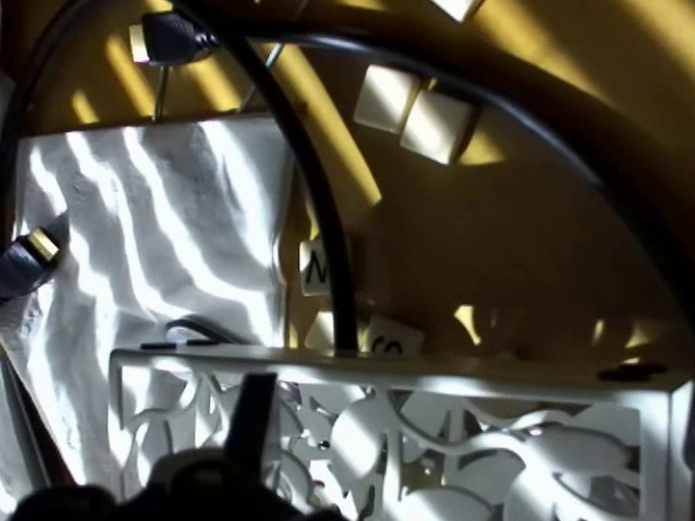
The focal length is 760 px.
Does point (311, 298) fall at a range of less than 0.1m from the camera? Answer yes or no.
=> no
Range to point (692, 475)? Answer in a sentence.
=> From the lens, point (692, 475) is about 0.156m away.
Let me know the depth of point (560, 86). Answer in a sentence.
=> Seen from the camera, point (560, 86) lies at a depth of 0.220m.
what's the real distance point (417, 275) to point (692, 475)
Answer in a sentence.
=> Point (417, 275) and point (692, 475) are 0.106m apart.
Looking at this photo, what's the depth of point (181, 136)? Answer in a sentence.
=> The photo places point (181, 136) at a depth of 0.299m.
